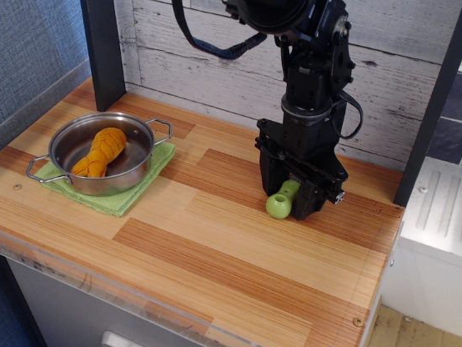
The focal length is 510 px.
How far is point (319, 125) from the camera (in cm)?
41.0
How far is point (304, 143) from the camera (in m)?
0.413
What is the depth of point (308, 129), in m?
0.403
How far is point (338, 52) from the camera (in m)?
0.356
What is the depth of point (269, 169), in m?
0.462
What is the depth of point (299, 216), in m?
0.459
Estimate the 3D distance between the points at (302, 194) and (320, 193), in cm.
1.6
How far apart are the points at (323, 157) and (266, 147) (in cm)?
5.7
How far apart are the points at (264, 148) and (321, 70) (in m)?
0.103
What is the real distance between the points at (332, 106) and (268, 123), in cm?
7.1
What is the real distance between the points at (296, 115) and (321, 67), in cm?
4.0
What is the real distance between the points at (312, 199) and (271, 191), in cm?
6.1
